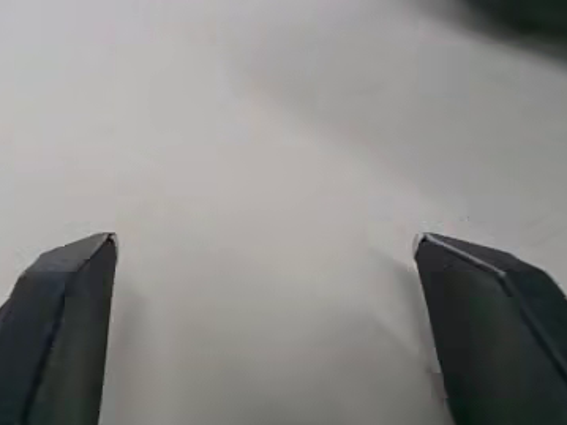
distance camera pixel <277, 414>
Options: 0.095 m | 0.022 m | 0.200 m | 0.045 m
0.095 m

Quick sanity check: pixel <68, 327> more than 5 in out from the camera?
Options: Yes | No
No

